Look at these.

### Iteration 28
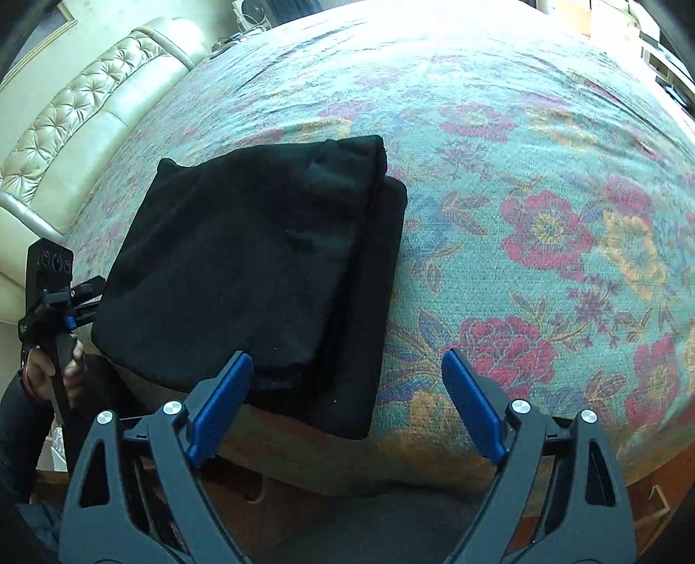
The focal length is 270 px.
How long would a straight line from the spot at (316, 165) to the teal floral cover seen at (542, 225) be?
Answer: The distance is about 6.4 in.
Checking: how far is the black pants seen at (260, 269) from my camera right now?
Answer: I'd say 6.0 in.
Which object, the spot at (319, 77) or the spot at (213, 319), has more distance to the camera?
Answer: the spot at (319, 77)

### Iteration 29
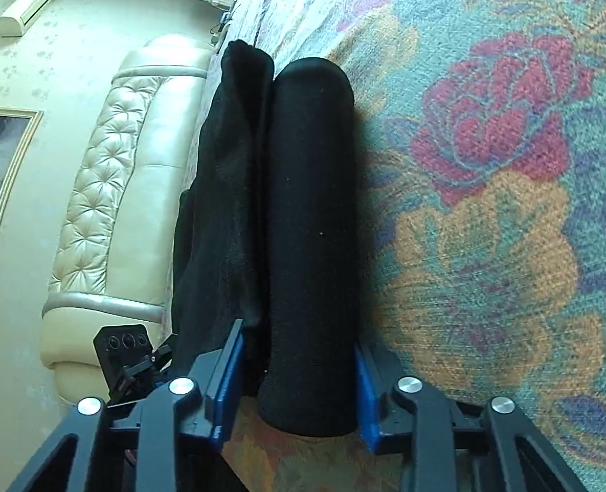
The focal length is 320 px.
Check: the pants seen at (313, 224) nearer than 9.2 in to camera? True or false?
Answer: True
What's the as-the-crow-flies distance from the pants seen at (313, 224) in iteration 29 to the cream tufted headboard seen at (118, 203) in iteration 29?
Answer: Best guess: 55.2 in.
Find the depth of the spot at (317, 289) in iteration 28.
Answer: About 5.3 in from the camera.
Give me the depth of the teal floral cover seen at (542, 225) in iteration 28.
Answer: I'd estimate 5.9 in.
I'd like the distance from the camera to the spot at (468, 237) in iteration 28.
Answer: 6.5 in or so.
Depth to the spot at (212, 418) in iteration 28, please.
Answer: 2.8 in.
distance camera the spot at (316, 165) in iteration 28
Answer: It's about 6.3 in away.
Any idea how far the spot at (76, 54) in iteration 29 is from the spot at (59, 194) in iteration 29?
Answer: Best guess: 48.3 in.
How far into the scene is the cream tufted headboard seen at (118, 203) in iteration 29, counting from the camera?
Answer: I'd say 48.7 in.
